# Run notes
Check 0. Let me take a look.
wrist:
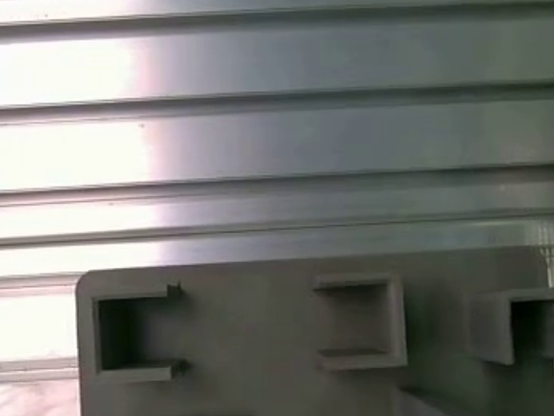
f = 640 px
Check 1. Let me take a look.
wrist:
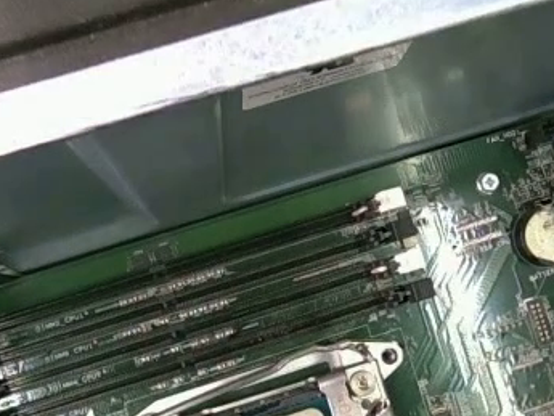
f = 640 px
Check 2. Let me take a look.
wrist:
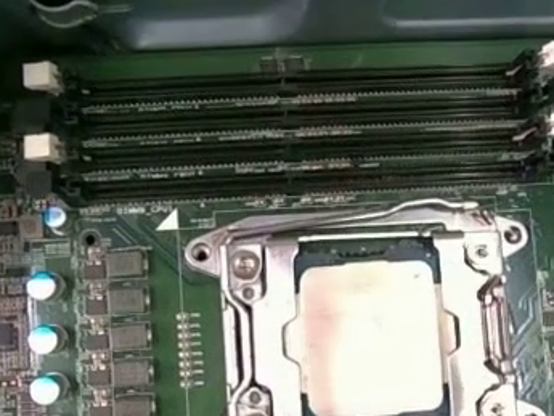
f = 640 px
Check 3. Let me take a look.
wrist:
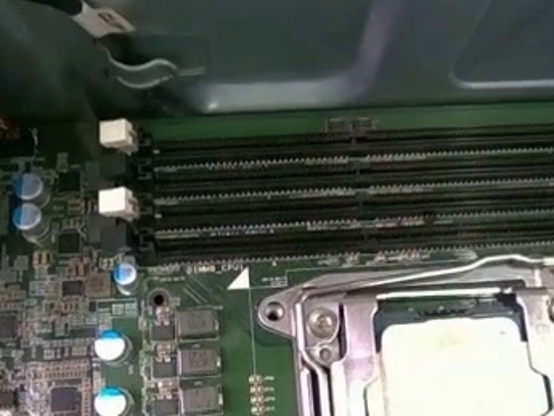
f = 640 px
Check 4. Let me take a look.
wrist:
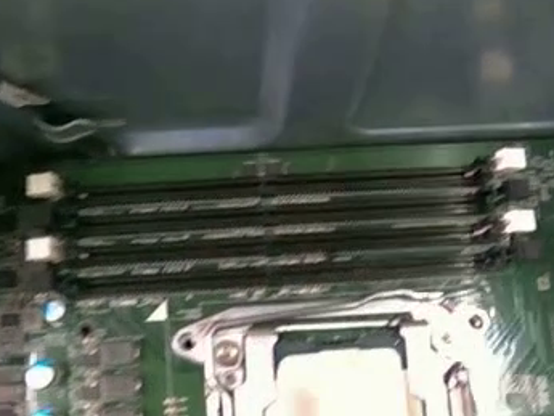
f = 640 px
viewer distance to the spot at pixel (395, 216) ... 216 mm.
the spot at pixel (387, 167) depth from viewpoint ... 221 mm.
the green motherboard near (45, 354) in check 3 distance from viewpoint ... 172 mm.
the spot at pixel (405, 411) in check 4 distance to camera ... 192 mm.
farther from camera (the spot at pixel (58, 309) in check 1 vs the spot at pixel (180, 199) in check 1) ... The spot at pixel (58, 309) in check 1.
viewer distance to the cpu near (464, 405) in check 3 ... 165 mm.
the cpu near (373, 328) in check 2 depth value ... 180 mm.
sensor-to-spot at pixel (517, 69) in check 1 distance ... 157 mm.
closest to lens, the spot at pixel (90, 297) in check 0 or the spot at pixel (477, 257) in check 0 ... The spot at pixel (90, 297) in check 0.
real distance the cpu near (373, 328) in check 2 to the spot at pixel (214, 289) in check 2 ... 48 mm.
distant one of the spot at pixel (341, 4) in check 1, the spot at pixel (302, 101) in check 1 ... The spot at pixel (302, 101) in check 1.
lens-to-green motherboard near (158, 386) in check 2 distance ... 180 mm.
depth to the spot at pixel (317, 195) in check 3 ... 191 mm.
